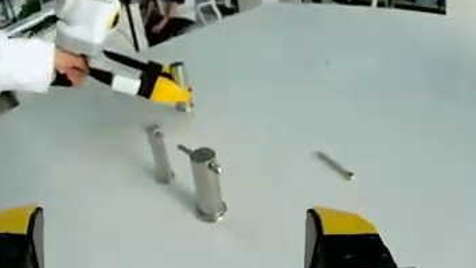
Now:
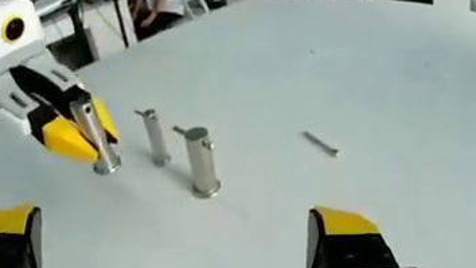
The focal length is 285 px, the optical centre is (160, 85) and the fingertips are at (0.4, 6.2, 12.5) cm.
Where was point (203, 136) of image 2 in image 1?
[210, 158]
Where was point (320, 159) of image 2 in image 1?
[334, 182]
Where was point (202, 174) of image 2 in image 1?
[207, 197]
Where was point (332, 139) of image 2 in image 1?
[346, 158]
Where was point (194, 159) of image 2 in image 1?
[199, 181]
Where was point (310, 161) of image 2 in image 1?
[322, 184]
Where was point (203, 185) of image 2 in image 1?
[208, 208]
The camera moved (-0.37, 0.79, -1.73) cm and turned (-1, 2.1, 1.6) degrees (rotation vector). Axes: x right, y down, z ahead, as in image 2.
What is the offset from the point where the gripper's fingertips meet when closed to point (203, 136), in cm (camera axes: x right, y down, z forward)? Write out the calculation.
Same point in image 1: (210, 158)
Lens distortion: small
Corrected for the turn = (210, 158) rotated by (1, -2.1, -1.6) degrees = (201, 151)
Disparity in y = 151 - 136 = 15 px
Pixels from centre = 151 - 85 = 66 px
Depth = (focal length * move down - pixels from centre * move ahead) / disparity = (285 * 0.79 - 66 * (-1.73)) / 15 = (225.15 - (-114.18)) / 15 = 339.33 / 15 = 22.6 cm
Right of the camera ~ 3.5 cm
Down from the camera ~ 4.2 cm
Offset = (right, down, depth) - fingertips = (3.5, 4.2, 22.6) - (0.4, 6.2, 12.5) = (3.1, -2.0, 10.1) cm
Between the fingers? no
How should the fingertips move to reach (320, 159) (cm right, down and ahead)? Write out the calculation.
Same point in image 1: (334, 182)
Lens distortion: too large to triangulate
Depth by eye ~ 23.8 cm
Right of the camera ~ 15.5 cm
Down from the camera ~ 7.2 cm
Offset = (right, down, depth) - fingertips = (15.5, 7.2, 23.8) - (0.4, 6.2, 12.5) = (15.1, 1.0, 11.3) cm
Between the fingers? no
